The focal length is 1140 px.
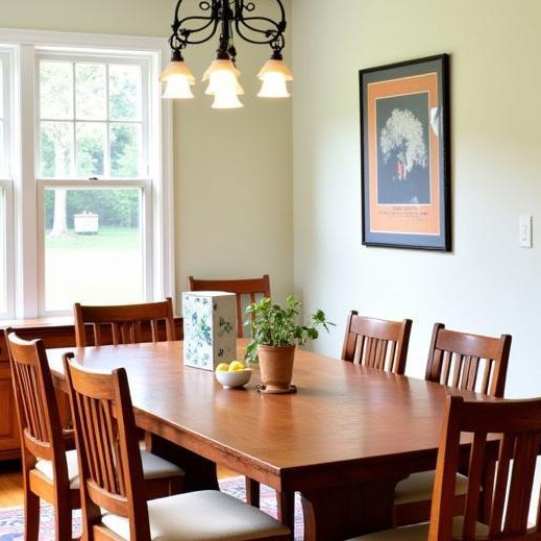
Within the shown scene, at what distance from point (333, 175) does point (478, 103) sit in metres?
1.34

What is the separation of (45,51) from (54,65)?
0.09 m

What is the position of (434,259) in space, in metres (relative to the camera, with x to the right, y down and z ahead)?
(0.77, -0.05, 5.33)

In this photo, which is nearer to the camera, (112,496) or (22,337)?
(112,496)

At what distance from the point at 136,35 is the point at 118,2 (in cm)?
19

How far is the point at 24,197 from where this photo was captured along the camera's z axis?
6.04 metres

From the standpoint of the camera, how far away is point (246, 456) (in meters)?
2.70

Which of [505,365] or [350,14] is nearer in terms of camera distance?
[505,365]

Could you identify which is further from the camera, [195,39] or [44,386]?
[195,39]

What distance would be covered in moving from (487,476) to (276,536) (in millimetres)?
657

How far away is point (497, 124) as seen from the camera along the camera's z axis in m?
4.89

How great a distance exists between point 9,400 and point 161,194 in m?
1.45

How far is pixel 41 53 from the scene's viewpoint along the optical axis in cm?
610

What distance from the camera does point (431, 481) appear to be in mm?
3568

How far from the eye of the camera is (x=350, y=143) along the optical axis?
19.6 ft

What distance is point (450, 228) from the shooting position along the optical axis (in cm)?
520

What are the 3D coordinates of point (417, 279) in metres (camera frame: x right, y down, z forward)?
(0.71, 0.05, 5.46)

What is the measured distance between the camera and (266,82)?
12.6 feet

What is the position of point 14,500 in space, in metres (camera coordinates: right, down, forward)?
(-1.17, 1.05, 5.16)

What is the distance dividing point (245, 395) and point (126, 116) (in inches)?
123

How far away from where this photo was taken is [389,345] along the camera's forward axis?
414cm

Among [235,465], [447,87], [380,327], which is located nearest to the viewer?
[235,465]

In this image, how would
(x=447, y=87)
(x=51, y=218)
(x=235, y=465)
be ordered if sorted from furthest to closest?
(x=51, y=218) > (x=447, y=87) > (x=235, y=465)
